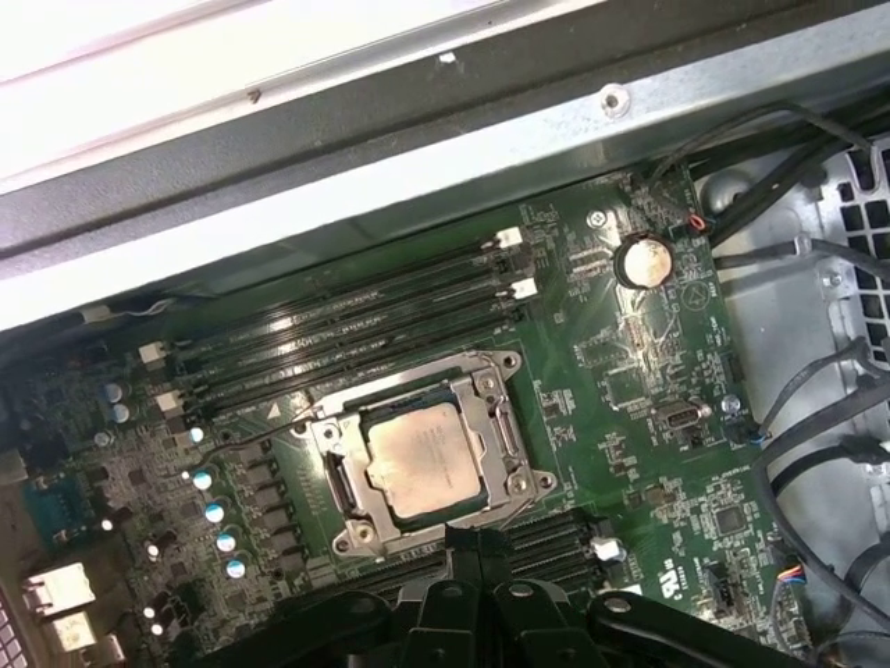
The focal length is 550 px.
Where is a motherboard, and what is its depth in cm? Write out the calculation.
Location: (520, 369)
Endpoints: (46, 544), (744, 398)
Size in pixels = √((744 − 46)² + (544 − 398)²) = 713 px
True size ≈ 30.9 cm
Distance from the camera = focal length × true size ÷ size in pixels = 550 × 30.9 ÷ 713 = 23.8 cm
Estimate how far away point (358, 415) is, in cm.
23.2
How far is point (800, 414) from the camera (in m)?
0.26
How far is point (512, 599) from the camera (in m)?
0.11
